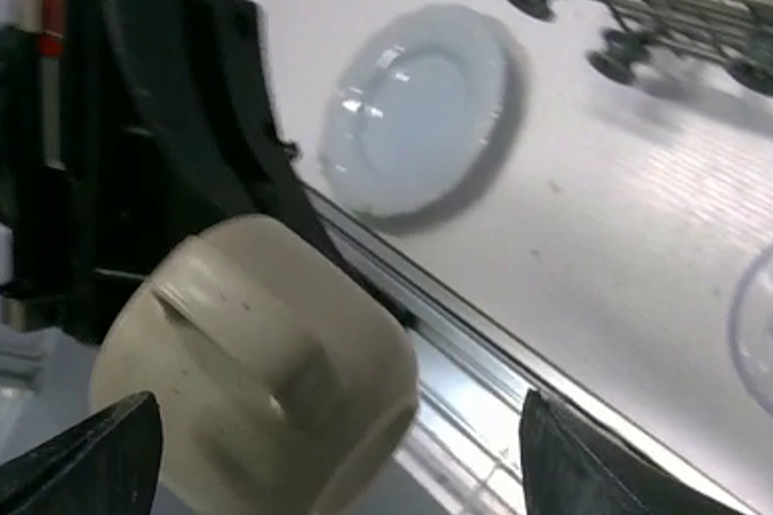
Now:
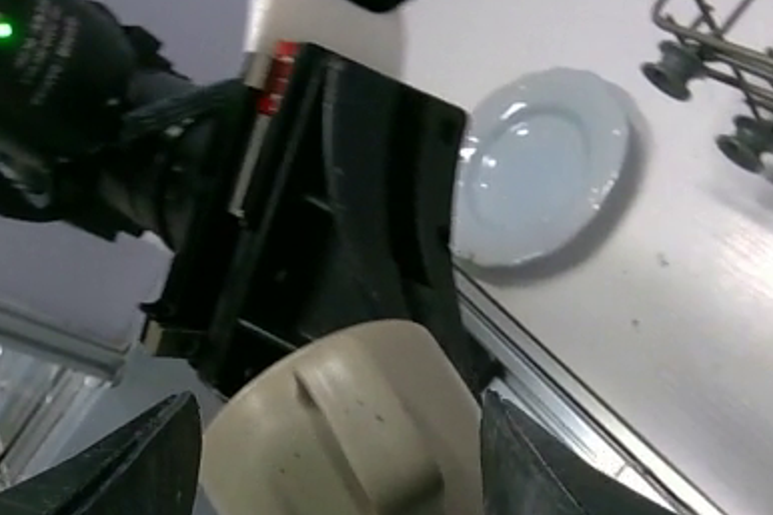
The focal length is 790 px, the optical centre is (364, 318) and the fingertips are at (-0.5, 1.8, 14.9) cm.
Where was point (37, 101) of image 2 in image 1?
out of view
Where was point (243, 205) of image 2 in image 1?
[61, 156]
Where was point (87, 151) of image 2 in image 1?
out of view
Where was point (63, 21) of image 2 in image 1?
out of view
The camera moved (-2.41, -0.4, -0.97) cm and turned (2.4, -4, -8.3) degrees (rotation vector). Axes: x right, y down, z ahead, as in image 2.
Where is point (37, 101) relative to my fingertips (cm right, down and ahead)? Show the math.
Match in image 1: out of view, so can't triangulate
Estimated depth ≈ 23.3 cm
Right of the camera = (x − centre x) × depth / focal length = (37 − 364) × 23.3 / 790 = -9.6 cm
Down from the camera = (y − centre y) × depth / focal length = (101 − 318) × 23.3 / 790 = -6.4 cm
Offset = (right, down, depth) − fingertips = (-9.6, -6.4, 23.3) − (-0.5, 1.8, 14.9) = (-9.1, -8.2, 8.4) cm
Between the fingers? no
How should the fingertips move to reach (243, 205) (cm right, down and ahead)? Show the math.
Match in image 1: (61, 156)
Lens distortion: small
Without the rotation = (61, 156) rotated by (-2.4, 4, 8.3) degrees = (148, 157)
Shift in x = 148 − 243 = -95 px
Pixels from centre = 148 − 364 = -216 px
Depth = (focal length × move right − pixels from centre × move ahead) / shift = (790 × (-2.41) − (-216) × (-0.97)) / (-95) = (-1903.9 − 209.52) / (-95) = -2113.42 / (-95) = 22.2 cm
Right of the camera = (x − centre x) × depth / focal length = (243 − 364) × 22.2 / 790 = -3.4 cm
Down from the camera = (y − centre y) × depth / focal length = (205 − 318) × 22.2 / 790 = -3.2 cm
Offset = (right, down, depth) − fingertips = (-3.4, -3.2, 22.2) − (-0.5, 1.8, 14.9) = (-2.9, -5.0, 7.3) cm
Between the fingers? no
